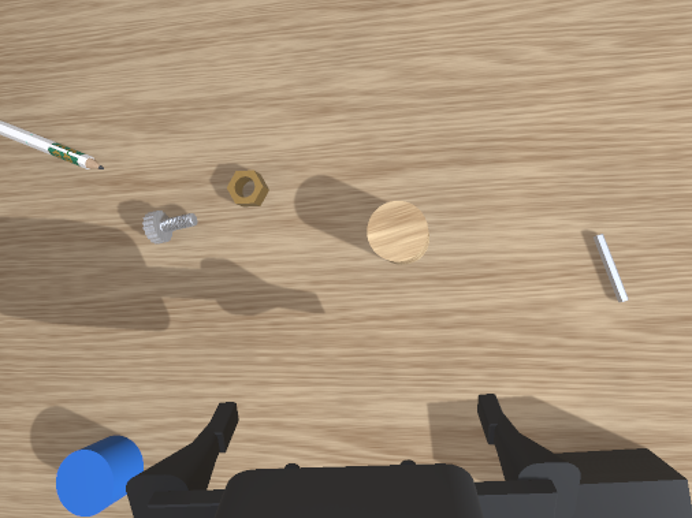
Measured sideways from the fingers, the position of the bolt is 0.114 m left.
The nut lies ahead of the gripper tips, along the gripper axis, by 0.111 m.
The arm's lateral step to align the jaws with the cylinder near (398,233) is 0.019 m right.
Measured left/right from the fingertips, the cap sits 0.143 m left.
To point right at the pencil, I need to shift 0.210 m left and 0.094 m up.
